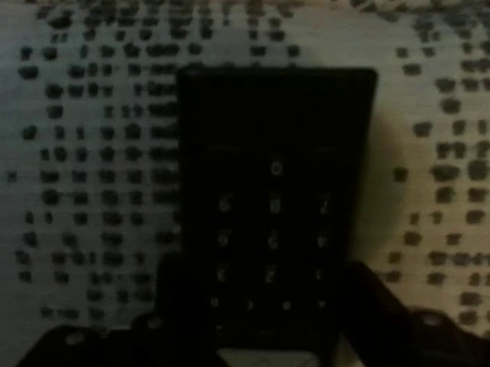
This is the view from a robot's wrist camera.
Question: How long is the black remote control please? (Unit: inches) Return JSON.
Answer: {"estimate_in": 3.1}

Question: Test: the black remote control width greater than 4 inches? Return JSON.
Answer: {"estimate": false}

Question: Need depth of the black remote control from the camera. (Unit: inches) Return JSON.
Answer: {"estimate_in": 5.1}

